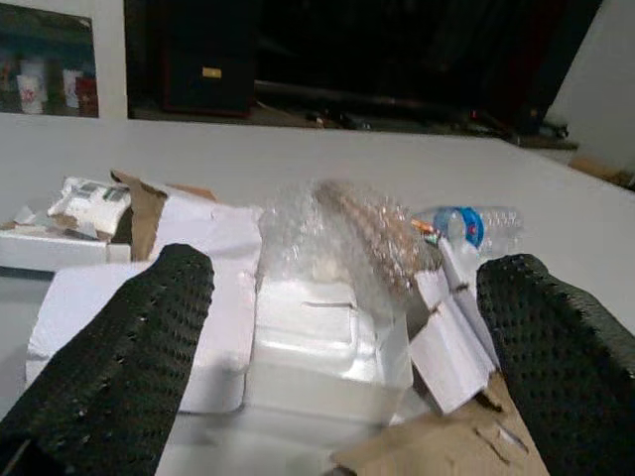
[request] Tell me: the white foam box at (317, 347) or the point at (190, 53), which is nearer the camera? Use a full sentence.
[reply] Of the white foam box at (317, 347) and the point at (190, 53), the camera is closer to the white foam box at (317, 347).
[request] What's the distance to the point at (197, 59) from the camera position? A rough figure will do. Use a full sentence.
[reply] Measured from the camera, the point at (197, 59) is 97 centimeters away.
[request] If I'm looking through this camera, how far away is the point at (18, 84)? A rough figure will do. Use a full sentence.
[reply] Looking through the camera, the point at (18, 84) is about 86 centimeters away.
